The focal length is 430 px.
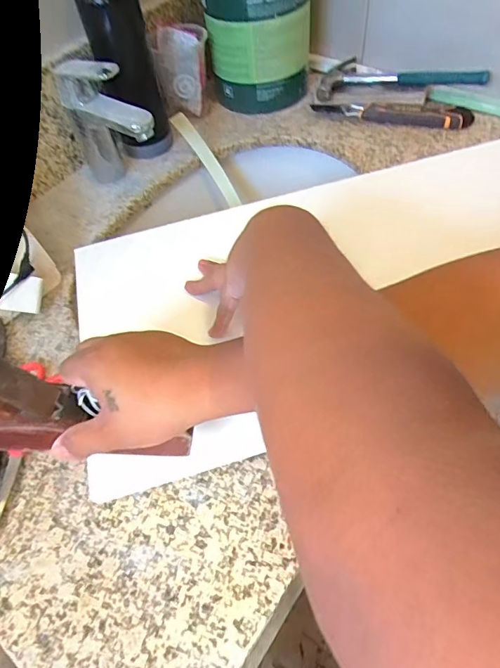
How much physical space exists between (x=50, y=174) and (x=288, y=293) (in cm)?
54.2

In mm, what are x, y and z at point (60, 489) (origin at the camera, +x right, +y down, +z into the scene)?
(-173, 142, 395)

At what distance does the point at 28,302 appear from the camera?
0.494 metres

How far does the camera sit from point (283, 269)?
0.291 metres

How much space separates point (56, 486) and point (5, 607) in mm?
95

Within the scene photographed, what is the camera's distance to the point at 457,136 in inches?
25.94

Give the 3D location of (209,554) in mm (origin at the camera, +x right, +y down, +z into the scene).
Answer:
(-33, 179, 354)

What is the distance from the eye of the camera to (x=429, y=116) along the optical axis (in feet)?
2.194

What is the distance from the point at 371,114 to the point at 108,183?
1.404ft

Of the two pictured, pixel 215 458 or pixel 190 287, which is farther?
pixel 190 287

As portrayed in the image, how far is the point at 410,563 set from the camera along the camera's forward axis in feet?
0.311

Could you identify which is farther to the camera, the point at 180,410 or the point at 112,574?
the point at 112,574

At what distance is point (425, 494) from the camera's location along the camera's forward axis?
102 mm

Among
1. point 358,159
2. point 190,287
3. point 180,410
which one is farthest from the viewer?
point 358,159

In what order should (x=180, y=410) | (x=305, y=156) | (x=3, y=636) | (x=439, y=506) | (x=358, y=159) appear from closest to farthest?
(x=439, y=506)
(x=180, y=410)
(x=3, y=636)
(x=358, y=159)
(x=305, y=156)

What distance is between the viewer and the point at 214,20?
668mm

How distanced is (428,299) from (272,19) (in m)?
0.589

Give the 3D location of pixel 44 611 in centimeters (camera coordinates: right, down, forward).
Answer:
(-16.1, 21.7, 34.0)

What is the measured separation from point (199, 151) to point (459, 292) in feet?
1.729

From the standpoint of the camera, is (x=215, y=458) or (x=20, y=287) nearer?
(x=215, y=458)

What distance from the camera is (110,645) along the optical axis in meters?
0.324

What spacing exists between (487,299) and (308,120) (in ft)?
1.844

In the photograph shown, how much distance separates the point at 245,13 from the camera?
63.2 centimetres
